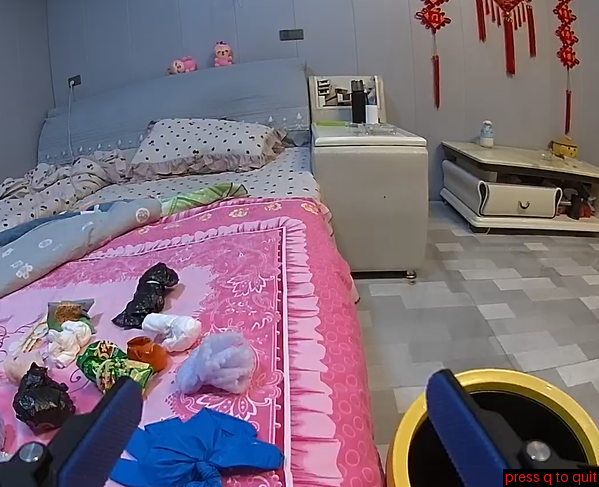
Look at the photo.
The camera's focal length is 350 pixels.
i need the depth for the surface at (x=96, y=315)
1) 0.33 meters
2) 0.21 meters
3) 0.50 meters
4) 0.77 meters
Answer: 3
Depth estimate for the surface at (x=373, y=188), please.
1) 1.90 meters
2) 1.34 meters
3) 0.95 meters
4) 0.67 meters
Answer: 2
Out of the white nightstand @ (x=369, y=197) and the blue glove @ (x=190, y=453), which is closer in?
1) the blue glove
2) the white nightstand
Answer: 1
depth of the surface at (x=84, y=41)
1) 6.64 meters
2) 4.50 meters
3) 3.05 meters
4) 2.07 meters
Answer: 4
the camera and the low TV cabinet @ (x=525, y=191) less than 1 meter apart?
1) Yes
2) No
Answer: 2
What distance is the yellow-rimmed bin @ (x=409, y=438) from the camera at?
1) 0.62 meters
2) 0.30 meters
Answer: 2
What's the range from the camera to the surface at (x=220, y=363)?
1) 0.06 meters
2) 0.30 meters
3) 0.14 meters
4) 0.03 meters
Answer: 2
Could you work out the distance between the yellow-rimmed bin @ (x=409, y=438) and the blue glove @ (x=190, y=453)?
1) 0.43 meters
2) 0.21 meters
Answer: 2
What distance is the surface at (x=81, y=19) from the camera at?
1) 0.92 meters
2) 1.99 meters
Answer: 2
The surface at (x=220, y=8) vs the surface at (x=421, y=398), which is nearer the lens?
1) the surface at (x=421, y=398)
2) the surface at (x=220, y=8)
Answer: 1
